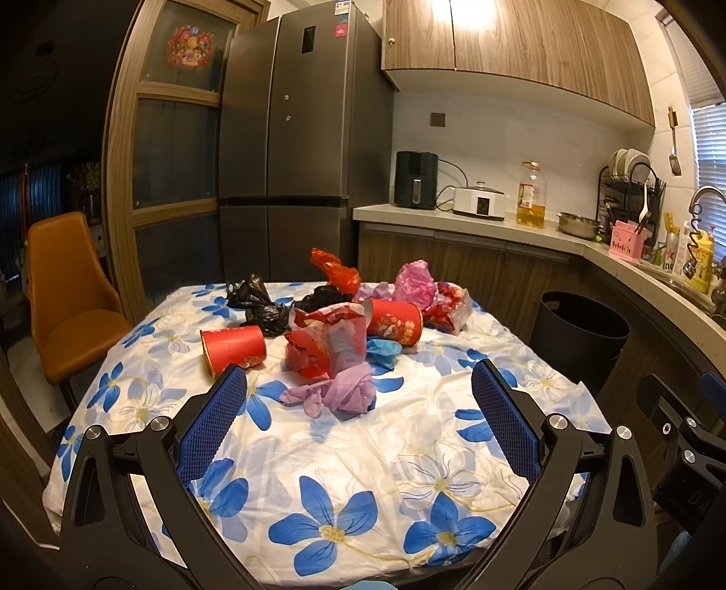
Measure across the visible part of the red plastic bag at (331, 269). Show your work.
True size ~ 10.8 cm
Edges: (310, 256), (358, 287)
Size in pixels = sqrt((358 - 310)**2 + (287 - 256)**2) = 57 px
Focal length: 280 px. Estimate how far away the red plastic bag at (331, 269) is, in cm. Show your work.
Depth = focal length * true size / size in pixels = 280 * 10.8 / 57 = 53.1 cm
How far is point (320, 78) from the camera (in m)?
0.861
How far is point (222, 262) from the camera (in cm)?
138.1
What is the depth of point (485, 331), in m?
0.512
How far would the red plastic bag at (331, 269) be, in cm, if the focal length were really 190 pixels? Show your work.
Depth = focal length * true size / size in pixels = 190 * 10.8 / 57 = 36.0 cm
